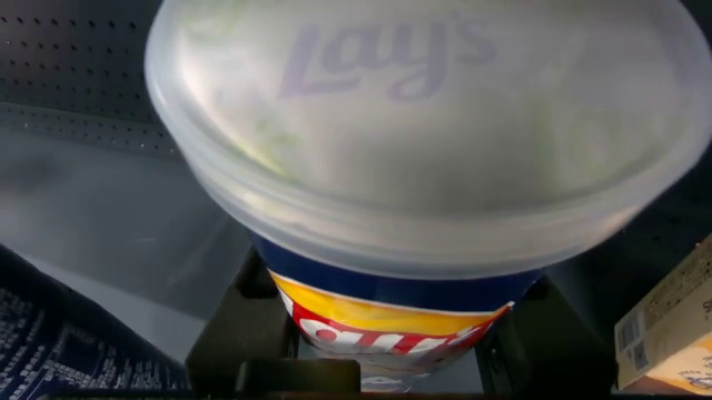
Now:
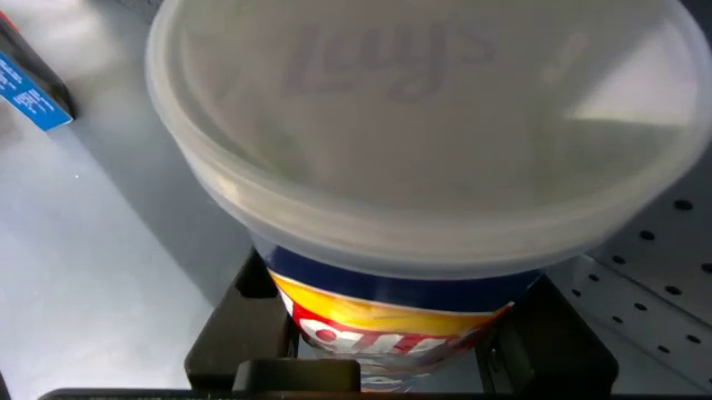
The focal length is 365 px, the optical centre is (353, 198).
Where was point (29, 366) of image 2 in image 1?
out of view
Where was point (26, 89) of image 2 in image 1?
out of view
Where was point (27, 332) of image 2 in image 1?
out of view
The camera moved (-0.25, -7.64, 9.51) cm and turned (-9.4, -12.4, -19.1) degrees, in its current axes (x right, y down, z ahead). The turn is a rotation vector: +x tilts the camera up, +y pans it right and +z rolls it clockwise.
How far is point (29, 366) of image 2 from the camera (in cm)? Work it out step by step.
In image 1: out of view, so can't triangulate
Depth: about 27.1 cm
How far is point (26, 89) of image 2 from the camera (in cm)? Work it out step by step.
In image 1: out of view, so can't triangulate
Depth: about 32.7 cm
